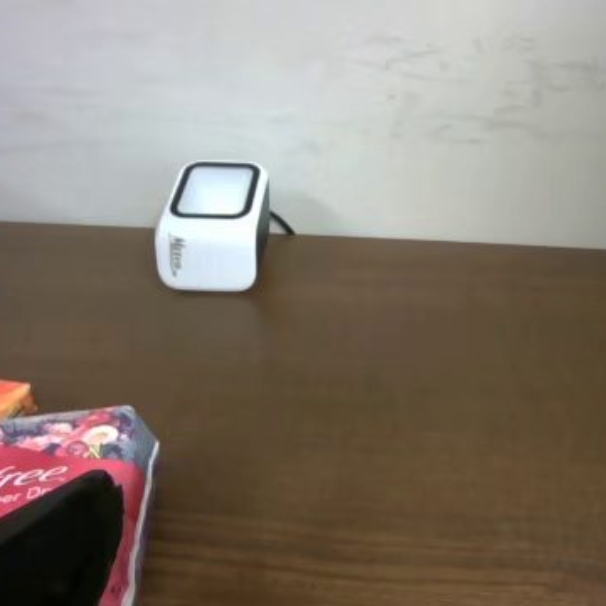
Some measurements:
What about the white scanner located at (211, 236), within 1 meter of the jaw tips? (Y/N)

Y

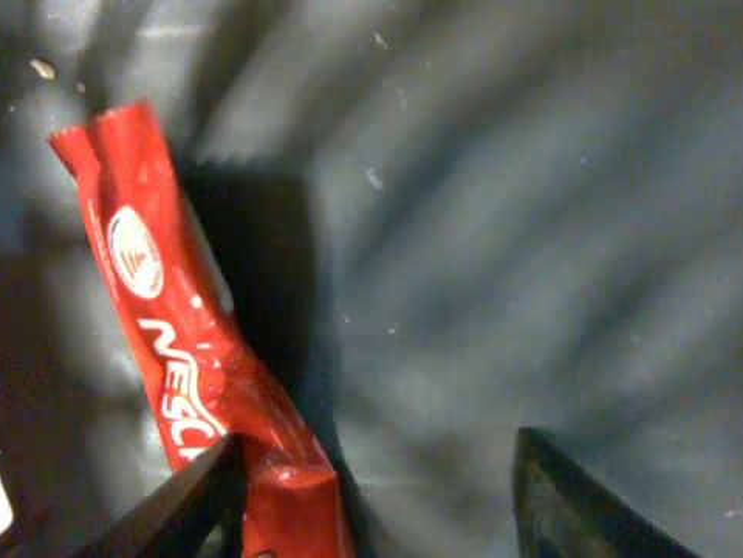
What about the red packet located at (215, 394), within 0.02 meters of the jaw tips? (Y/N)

N

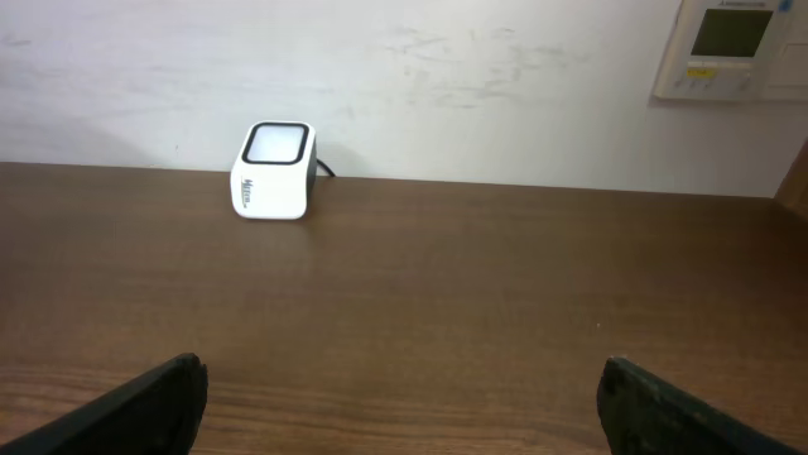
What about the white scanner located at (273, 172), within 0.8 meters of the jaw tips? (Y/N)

Y

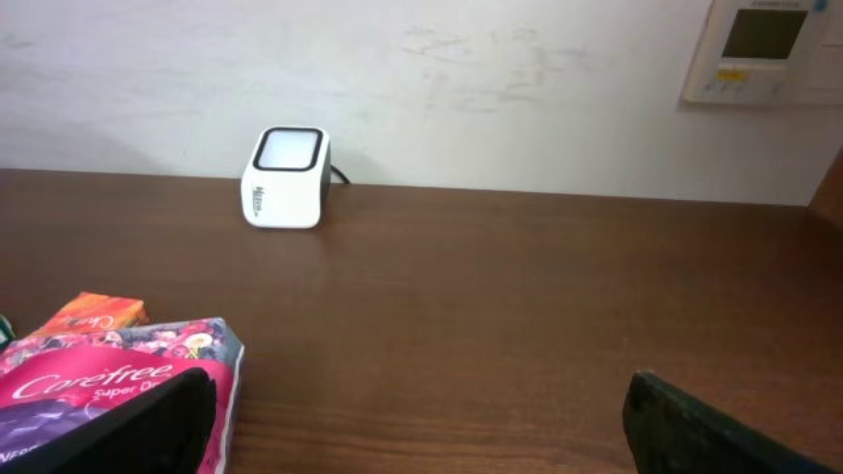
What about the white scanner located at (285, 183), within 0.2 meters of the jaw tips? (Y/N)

N

